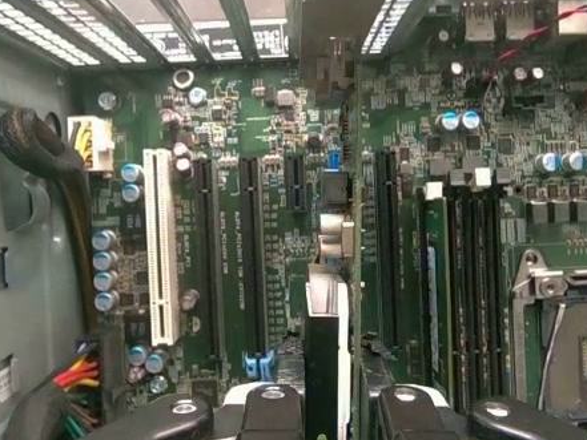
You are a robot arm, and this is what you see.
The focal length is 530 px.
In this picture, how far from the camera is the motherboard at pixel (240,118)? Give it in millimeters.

241 millimeters from the camera.

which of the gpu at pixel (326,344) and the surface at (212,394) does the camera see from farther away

It's the surface at (212,394).

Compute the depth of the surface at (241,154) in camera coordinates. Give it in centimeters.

Approximately 24.2 centimeters.

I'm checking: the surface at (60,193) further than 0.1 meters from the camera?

yes

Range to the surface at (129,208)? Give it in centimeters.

It's 24.2 centimeters away.

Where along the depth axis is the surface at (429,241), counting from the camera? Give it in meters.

Roughly 0.228 meters.

